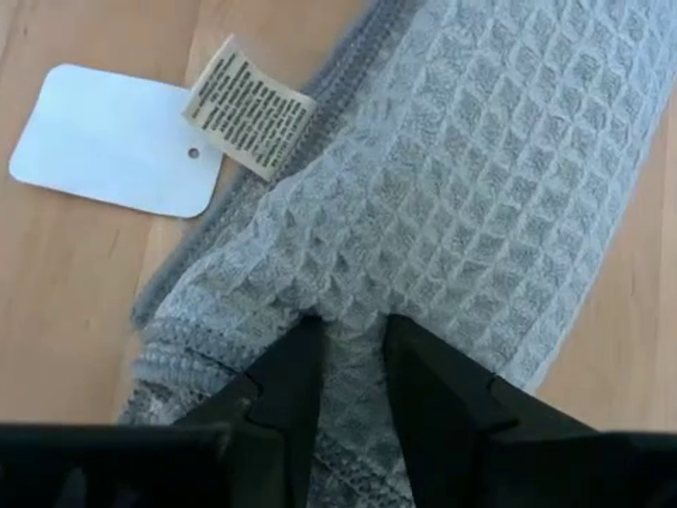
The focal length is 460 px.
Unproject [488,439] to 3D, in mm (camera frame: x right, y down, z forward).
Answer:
(18, 23, 57)

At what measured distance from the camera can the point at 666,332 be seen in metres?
0.107

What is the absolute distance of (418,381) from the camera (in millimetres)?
82

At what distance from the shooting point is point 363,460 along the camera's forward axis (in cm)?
9.9

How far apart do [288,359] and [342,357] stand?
0.023m

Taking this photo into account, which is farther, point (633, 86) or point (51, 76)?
point (633, 86)

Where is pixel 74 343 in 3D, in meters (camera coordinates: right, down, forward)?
(-0.053, 0.018, 0.088)

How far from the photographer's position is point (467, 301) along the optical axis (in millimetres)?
106

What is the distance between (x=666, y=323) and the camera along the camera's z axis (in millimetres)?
107

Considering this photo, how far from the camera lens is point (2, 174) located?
0.089 m

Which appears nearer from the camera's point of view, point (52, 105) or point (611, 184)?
point (52, 105)

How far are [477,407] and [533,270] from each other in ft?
0.184

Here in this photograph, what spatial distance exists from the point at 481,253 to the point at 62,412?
0.312 ft

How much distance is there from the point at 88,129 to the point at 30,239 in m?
0.026

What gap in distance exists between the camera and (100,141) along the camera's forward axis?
9.3 cm

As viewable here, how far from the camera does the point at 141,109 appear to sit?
9.6cm
